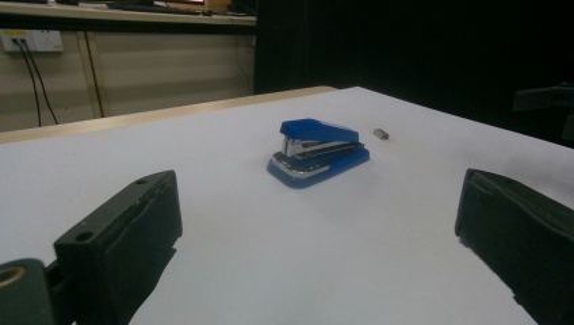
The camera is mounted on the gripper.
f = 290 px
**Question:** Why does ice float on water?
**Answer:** Ice floats because it is less dense than liquid water.

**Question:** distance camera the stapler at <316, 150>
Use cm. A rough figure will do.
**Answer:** 33 cm.

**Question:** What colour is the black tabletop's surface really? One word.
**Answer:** White

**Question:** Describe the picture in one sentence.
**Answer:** A blue stapler sits on a white tabletop between two dark gripper fingers, with a small grey object lying behind it.

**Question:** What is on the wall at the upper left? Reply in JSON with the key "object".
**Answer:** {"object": "electrical socket"}

